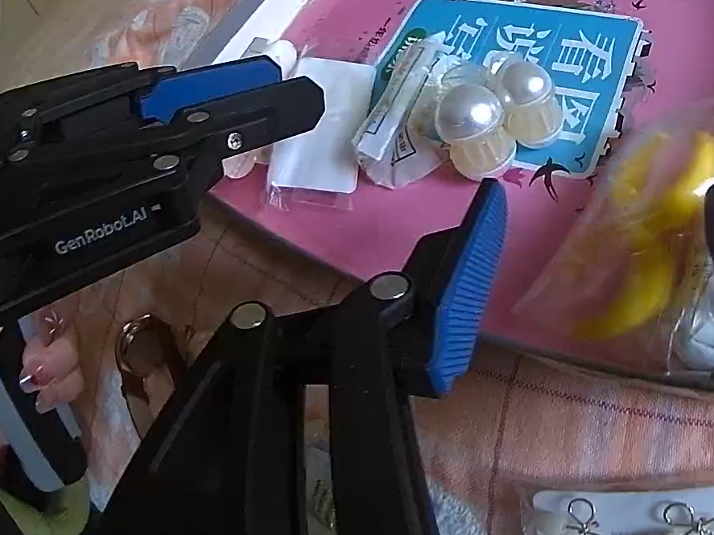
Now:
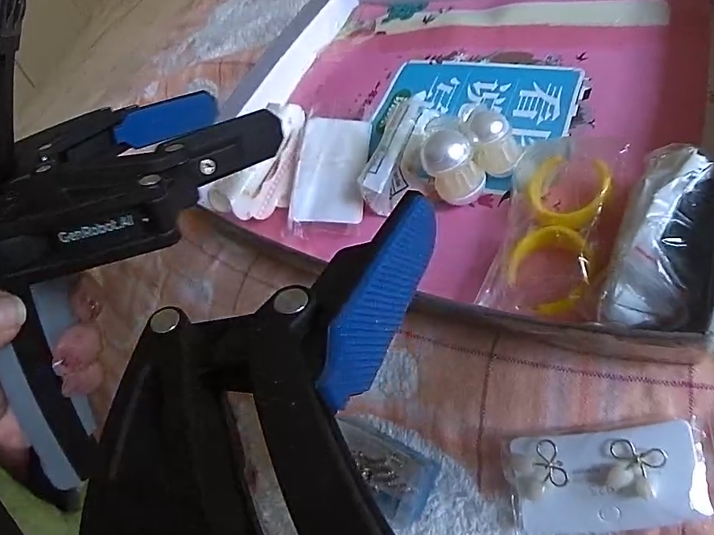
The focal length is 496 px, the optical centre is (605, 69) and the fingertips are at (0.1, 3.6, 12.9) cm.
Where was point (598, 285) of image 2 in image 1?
[672, 304]
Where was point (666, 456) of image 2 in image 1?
out of view
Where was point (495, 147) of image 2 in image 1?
[532, 110]
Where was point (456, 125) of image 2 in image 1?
[481, 79]
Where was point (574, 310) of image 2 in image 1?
[632, 338]
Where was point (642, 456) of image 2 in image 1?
[704, 524]
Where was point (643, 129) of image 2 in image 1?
out of view
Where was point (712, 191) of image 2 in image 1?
out of view
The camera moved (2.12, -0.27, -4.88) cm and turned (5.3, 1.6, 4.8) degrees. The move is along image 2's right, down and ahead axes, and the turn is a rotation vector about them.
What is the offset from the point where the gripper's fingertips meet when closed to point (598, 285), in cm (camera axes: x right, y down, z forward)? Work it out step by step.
Same point in image 1: (672, 304)
Lens distortion: too large to triangulate
Depth: about 16.5 cm
Right of the camera: about -0.3 cm
Down from the camera: about 7.7 cm
From the fingertips = (right, down, depth) - fingertips = (-0.3, 7.7, 16.5) - (0.1, 3.6, 12.9) = (-0.4, 4.1, 3.6) cm
Between the fingers? no
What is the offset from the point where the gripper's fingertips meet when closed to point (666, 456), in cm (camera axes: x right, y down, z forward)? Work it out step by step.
Same point in image 1: out of view, so can't triangulate
Depth: about 12.2 cm
Right of the camera: about 1.9 cm
Down from the camera: about 12.4 cm
From the fingertips = (right, down, depth) - fingertips = (1.9, 12.4, 12.2) - (0.1, 3.6, 12.9) = (1.8, 8.8, -0.7) cm
Between the fingers? no
